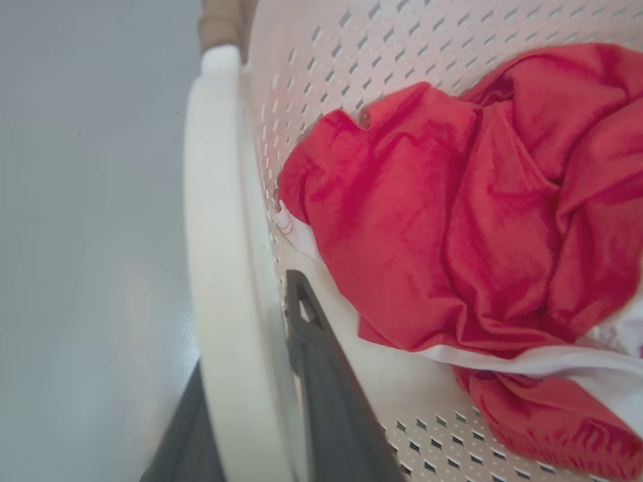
<question>Determine whether the spot at pixel 581,98 is located at a distance greater than 8cm from the camera. True or false?</question>
<answer>true</answer>
<question>the spot at pixel 17,432 or the spot at pixel 56,59 nearer to camera</question>
<answer>the spot at pixel 17,432</answer>
<question>Which one is more in the foreground, the spot at pixel 100,294 or the spot at pixel 589,87?</question>
<answer>the spot at pixel 589,87</answer>
<question>Using depth, how far is the spot at pixel 131,36 from the spot at pixel 56,59?</question>
<answer>9.1cm</answer>
<question>Estimate how far from the lens the spot at pixel 461,194 is.</question>
<answer>20.2cm</answer>
<question>Let me know the depth of the spot at pixel 131,36.</question>
<answer>37.6cm</answer>
<question>Taking depth into account, what's the distance between the spot at pixel 581,98 and the spot at pixel 589,87?</question>
<answer>0.9cm</answer>
